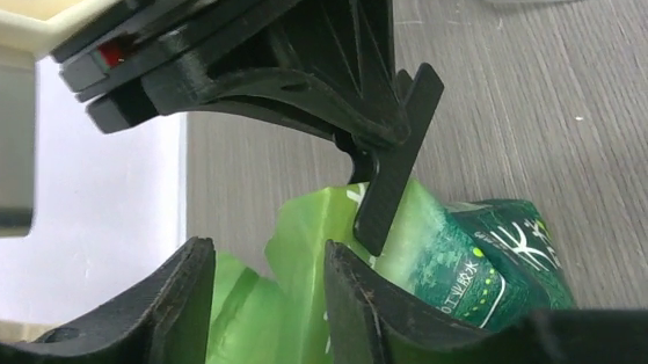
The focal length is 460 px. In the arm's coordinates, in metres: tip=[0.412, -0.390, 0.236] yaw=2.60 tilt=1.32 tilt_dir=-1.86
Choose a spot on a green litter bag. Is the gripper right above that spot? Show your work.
Green litter bag: at (481, 262)
Spot straight below the gripper: (403, 279)
Error right in the picture ~ 0.027 m
Error up in the picture ~ 0.007 m
Picture right, in the arm's axes = (cos(yaw), sin(yaw)) = (cos(2.60), sin(2.60)) = (-0.857, 0.516)
Picture up, in the arm's axes = (-sin(yaw), cos(yaw)) = (-0.516, -0.857)
Move = error right * picture right + error up * picture up = 0.027 * (-0.857, 0.516) + 0.007 * (-0.516, -0.857) = (-0.027, 0.008) m
New position = tip + move = (0.412, -0.390) + (-0.027, 0.008) = (0.385, -0.382) m
Length of the move = sqrt((-0.027)**2 + 0.008**2) = 0.028 m
Lined up (within 0.02 m)? 0.028 >= 0.02, so no
